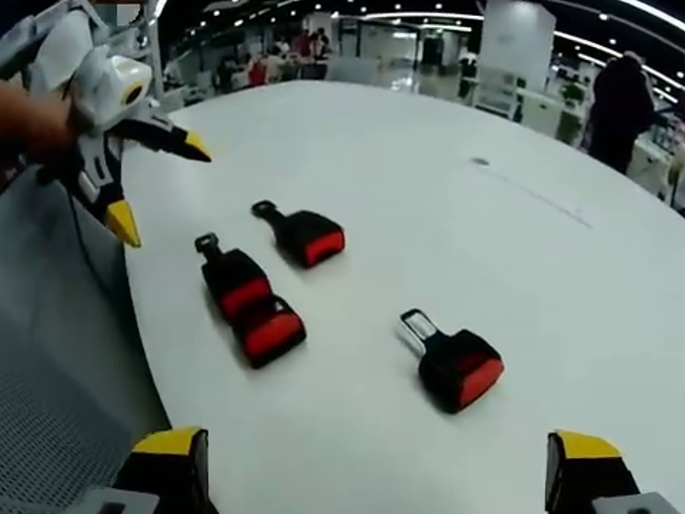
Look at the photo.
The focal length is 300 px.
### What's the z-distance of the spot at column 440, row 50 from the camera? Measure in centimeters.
It's roughly 393.4 centimeters from the lens.

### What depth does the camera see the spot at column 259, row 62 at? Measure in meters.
That's 4.228 meters.

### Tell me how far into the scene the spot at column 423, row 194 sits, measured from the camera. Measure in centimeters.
Approximately 41.9 centimeters.

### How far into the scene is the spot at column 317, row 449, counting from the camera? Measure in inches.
The camera is 6.6 inches from the spot at column 317, row 449.

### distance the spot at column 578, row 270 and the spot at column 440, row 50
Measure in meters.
Estimated: 5.149 meters.

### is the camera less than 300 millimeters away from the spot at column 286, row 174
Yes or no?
No

